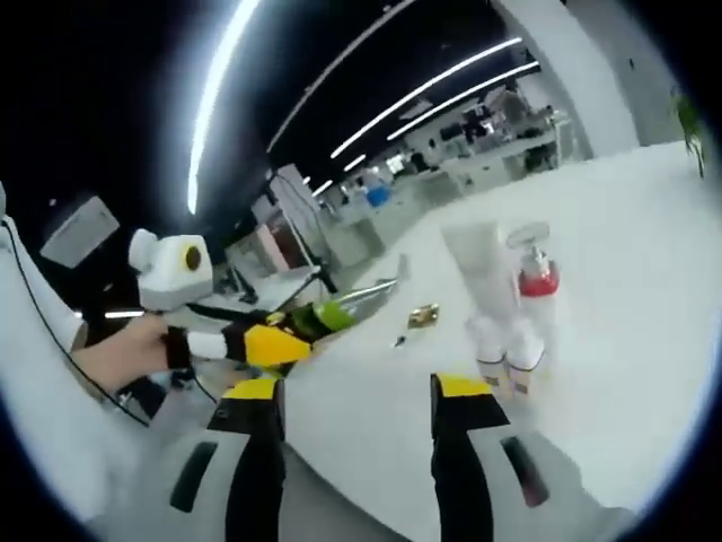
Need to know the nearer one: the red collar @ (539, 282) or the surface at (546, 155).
the red collar @ (539, 282)
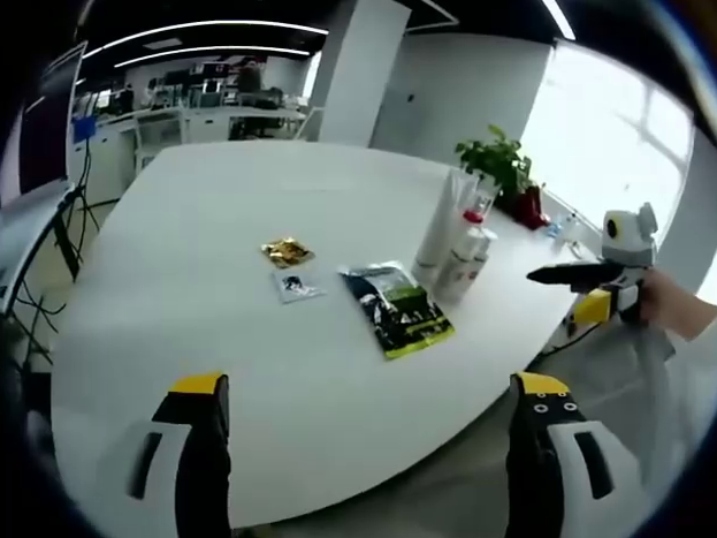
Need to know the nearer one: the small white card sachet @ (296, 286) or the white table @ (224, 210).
the small white card sachet
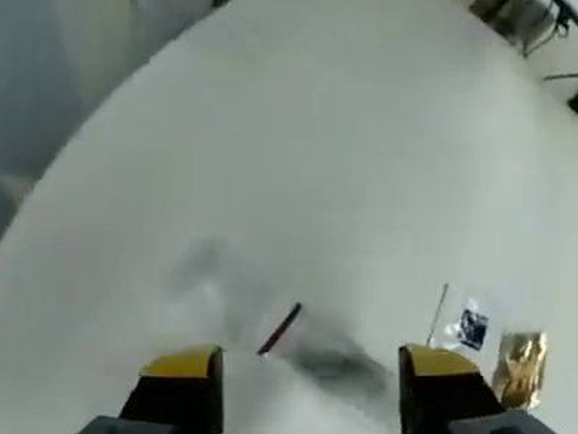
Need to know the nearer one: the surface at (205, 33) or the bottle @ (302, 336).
the bottle @ (302, 336)
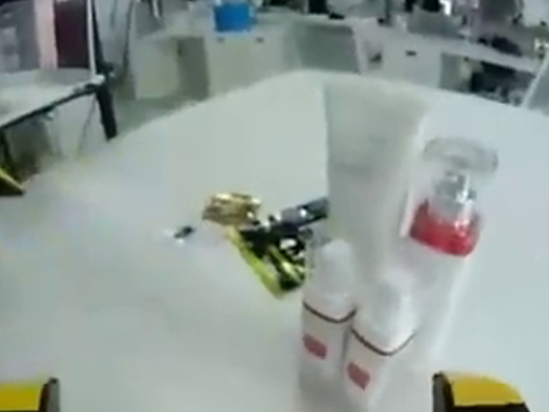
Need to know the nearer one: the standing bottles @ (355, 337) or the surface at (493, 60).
the standing bottles @ (355, 337)
